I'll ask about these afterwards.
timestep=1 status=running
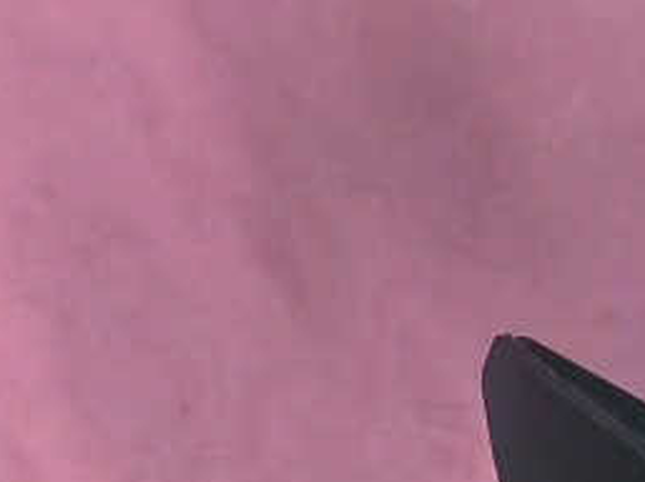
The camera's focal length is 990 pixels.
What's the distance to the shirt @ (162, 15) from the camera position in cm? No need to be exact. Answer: 28 cm
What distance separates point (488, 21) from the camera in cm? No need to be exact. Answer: 26 cm
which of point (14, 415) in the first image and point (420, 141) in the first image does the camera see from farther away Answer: point (14, 415) in the first image
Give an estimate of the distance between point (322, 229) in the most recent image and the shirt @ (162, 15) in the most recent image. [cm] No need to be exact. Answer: 8 cm
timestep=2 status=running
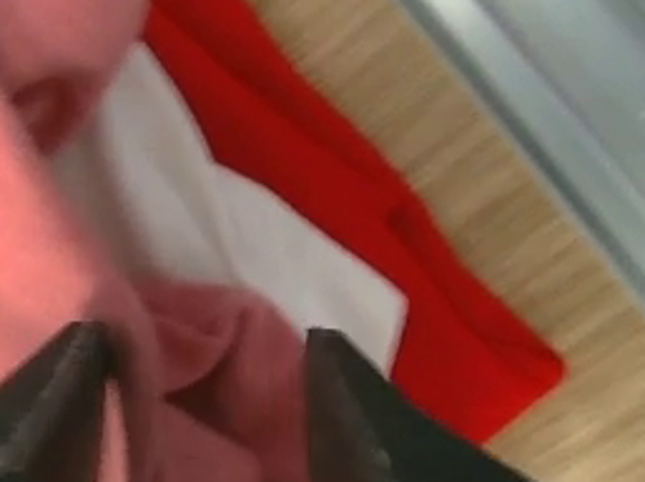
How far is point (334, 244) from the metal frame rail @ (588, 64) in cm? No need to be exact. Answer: 8 cm
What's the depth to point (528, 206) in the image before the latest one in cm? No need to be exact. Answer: 27 cm
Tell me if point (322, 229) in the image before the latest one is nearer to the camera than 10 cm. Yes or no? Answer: no
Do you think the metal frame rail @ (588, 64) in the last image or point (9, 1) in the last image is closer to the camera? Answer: point (9, 1) in the last image
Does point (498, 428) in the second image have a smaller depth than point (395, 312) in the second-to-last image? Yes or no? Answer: yes
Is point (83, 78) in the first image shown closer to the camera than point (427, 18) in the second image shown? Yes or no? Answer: no
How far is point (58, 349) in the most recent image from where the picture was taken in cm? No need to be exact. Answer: 13 cm
